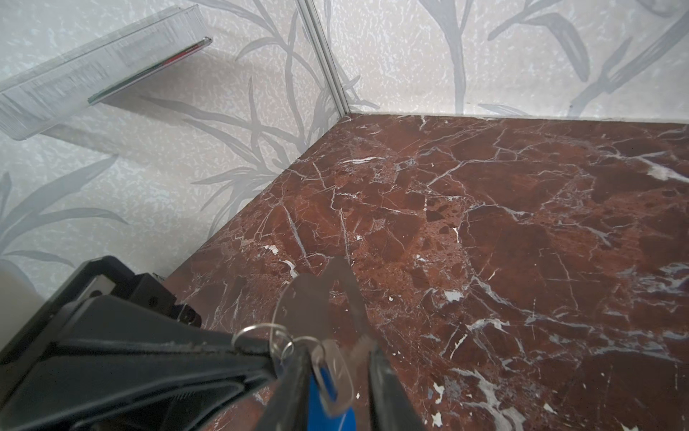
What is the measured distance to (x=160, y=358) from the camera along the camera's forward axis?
0.089 m

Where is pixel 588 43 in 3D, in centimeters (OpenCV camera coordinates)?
(38.9, -25.0, 37.3)

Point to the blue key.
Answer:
(320, 405)

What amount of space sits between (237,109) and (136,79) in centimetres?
23.9

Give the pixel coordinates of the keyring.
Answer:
[327, 382]

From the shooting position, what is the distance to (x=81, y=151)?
1.597 feet

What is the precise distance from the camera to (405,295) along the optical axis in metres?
0.328

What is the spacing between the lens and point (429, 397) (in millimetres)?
249

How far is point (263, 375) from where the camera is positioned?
0.094m

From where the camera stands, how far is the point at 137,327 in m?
0.096

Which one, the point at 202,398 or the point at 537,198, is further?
the point at 537,198

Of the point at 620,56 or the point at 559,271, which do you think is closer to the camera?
the point at 559,271

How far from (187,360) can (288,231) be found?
0.431 m

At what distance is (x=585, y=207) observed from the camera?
310 mm

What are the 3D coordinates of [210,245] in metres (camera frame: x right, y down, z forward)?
(-0.311, 0.066, 0.605)

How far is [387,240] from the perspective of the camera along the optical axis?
39.8 centimetres

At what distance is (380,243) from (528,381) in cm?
22.9

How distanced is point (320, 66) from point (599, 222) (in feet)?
2.424

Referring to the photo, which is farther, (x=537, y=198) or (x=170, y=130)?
(x=170, y=130)
